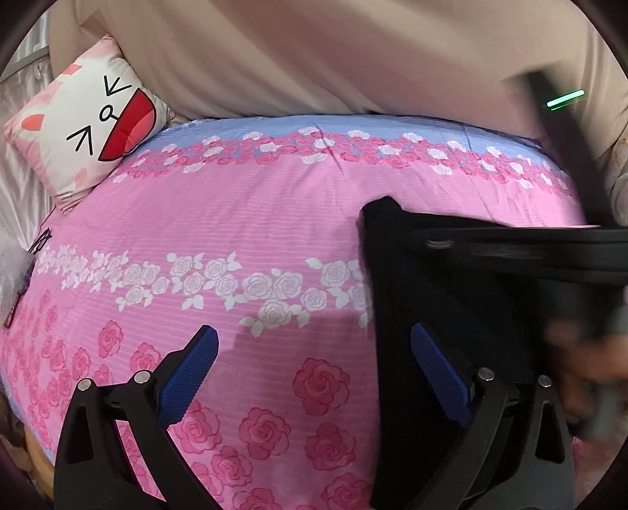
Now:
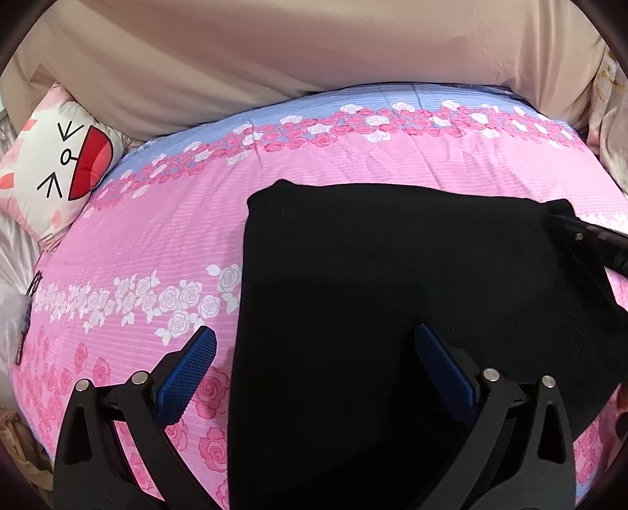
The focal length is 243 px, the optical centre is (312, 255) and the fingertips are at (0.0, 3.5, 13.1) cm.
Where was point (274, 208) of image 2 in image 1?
[390, 223]
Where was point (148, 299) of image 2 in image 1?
[226, 284]
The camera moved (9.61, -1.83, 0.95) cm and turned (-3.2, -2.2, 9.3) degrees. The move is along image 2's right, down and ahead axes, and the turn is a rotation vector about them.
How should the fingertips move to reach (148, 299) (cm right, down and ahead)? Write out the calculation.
In image 1: (226, 284)
Lens distortion: too large to triangulate
Estimated depth ≈ 19.3 cm
Right of the camera ≈ -15.8 cm
Down from the camera ≈ 4.3 cm
From the fingertips = (right, down, depth) − fingertips = (-15.8, 4.3, 19.3) − (0.0, 3.5, 13.1) = (-15.8, 0.8, 6.2) cm
If I closed now, would that point be between the fingertips? no
